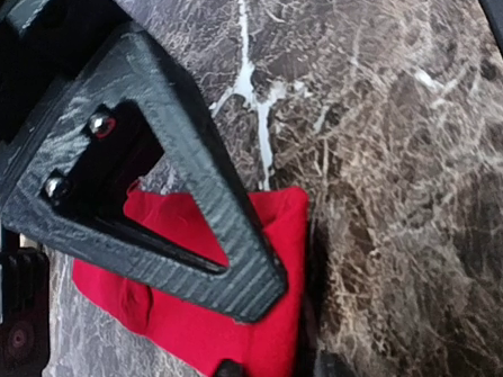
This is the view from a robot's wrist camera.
Straight-line range from the fingertips to the red sock: six centimetres.
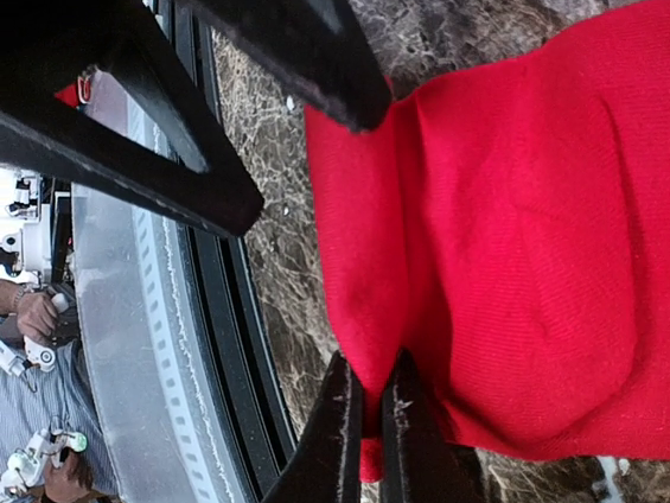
Straight-line range from the fingertips to the red sock: four centimetres.
